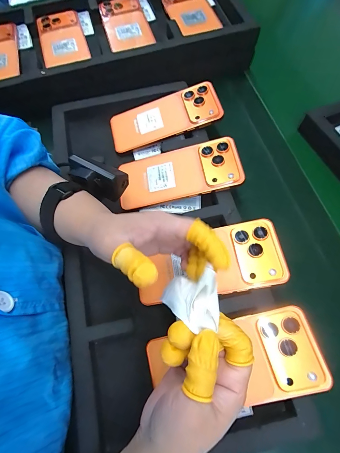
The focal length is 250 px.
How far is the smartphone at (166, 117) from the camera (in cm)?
37.5
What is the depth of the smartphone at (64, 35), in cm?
42.4
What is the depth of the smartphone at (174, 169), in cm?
33.3
